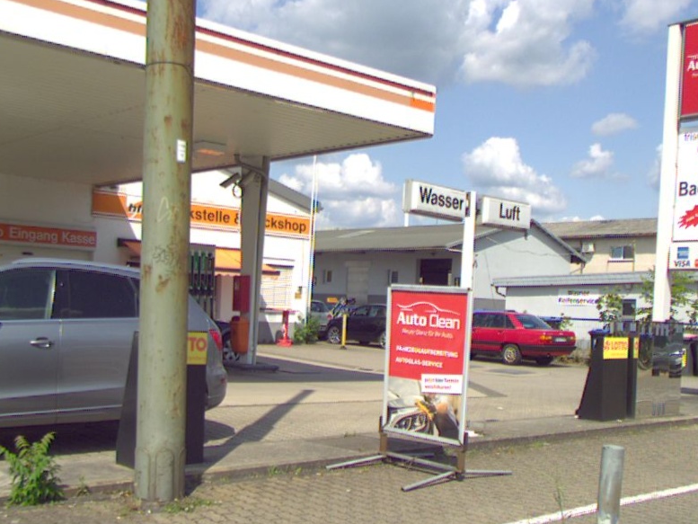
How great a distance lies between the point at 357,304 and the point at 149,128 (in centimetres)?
5642

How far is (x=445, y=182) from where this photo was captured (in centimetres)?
889

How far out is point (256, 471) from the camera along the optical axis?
6707 millimetres

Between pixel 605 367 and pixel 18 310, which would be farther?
pixel 605 367

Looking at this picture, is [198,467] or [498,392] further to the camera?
[498,392]

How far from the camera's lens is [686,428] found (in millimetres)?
11054

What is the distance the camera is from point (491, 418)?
10592 mm

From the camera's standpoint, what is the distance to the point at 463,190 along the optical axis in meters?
9.02

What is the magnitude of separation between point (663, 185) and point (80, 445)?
11.0m

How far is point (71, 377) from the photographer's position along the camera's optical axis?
290 inches

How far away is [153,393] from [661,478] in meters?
4.52

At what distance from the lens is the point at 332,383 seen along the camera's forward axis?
1571 centimetres

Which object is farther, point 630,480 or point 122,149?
point 122,149

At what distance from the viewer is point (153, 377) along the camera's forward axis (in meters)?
5.71

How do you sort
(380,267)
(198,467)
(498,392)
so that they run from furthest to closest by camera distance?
1. (380,267)
2. (498,392)
3. (198,467)

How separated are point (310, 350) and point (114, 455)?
1816cm

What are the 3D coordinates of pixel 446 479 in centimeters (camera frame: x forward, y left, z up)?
(704, -77, -166)

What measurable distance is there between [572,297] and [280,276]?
44.1 feet

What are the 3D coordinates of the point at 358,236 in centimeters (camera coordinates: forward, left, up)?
(6244, -62, 163)

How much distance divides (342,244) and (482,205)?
5041cm

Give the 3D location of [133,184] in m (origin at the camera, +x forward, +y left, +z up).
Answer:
(24.79, 6.03, 2.07)

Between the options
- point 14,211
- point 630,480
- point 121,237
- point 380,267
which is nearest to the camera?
point 630,480

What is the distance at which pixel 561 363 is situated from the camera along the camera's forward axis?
2530 centimetres
